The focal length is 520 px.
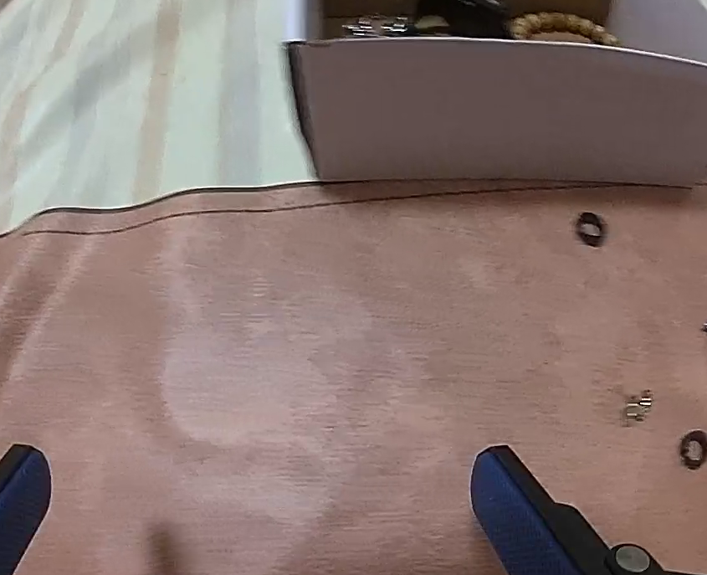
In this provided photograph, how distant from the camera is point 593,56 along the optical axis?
0.139 metres

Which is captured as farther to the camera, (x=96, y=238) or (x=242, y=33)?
(x=242, y=33)

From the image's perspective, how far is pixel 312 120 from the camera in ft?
0.549

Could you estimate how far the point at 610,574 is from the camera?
0.219 ft

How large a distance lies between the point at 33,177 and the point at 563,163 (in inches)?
9.25

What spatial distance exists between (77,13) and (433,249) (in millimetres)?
280

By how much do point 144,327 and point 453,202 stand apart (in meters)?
0.125

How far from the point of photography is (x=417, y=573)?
0.450ft

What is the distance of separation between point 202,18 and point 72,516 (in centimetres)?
25.6

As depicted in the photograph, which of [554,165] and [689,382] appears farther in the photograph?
[554,165]

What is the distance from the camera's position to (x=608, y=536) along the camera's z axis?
0.457 ft

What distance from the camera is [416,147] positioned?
181 mm

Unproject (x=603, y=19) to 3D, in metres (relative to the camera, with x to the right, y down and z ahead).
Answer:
(0.150, -0.150, 0.241)

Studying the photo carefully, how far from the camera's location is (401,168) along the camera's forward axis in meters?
0.191

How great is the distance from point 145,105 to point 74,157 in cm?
4.3

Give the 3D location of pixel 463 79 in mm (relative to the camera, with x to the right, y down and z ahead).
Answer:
(37, -65, 151)

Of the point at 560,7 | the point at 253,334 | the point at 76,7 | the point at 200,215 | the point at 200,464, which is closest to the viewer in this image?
the point at 200,464

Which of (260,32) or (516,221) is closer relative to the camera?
(516,221)

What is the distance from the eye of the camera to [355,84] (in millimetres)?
153

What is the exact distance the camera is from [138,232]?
190 millimetres

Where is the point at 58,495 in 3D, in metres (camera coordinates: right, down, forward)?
(-0.098, 0.072, 0.144)

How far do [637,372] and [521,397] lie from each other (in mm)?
48

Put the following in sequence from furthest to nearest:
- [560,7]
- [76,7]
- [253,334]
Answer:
[76,7] > [560,7] > [253,334]
